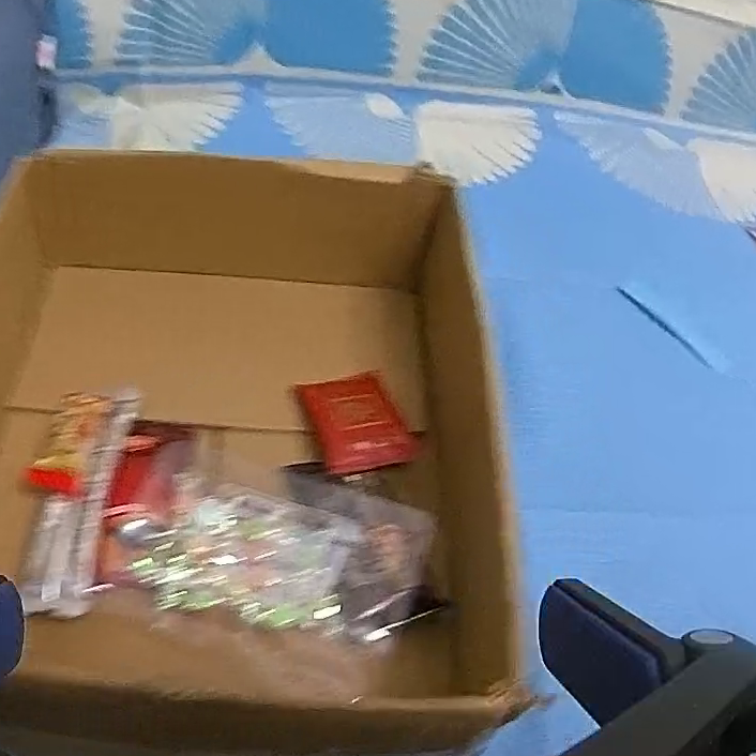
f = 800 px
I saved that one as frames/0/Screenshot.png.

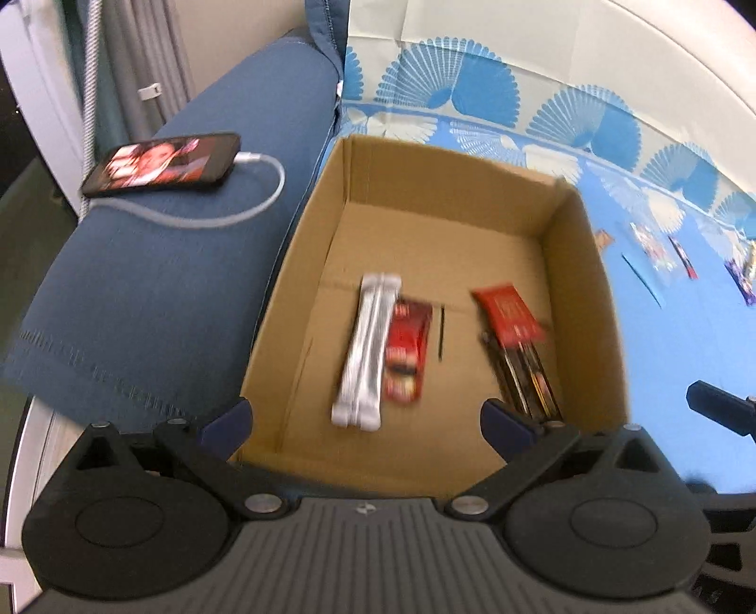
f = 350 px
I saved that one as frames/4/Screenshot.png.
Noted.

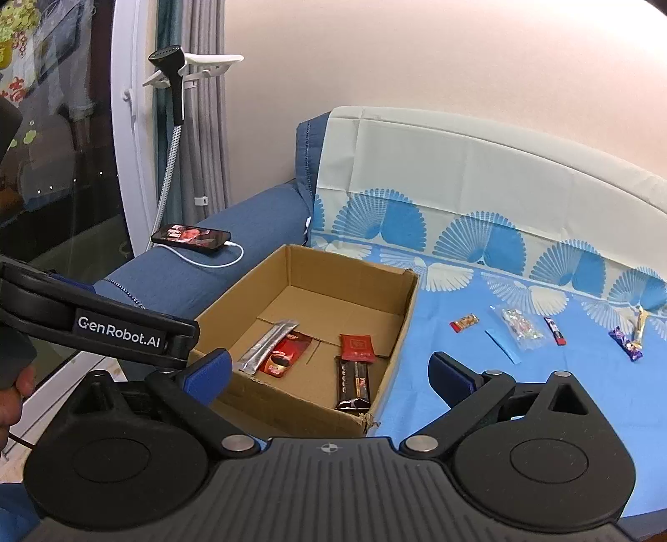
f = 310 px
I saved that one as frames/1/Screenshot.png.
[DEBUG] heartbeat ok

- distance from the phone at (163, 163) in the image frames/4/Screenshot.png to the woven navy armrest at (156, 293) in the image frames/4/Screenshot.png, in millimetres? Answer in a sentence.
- My estimate is 132 mm.
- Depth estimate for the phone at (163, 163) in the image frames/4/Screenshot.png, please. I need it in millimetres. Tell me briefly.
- 257 mm.
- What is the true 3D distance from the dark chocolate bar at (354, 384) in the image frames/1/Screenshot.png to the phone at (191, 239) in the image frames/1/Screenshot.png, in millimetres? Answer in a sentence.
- That's roughly 401 mm.
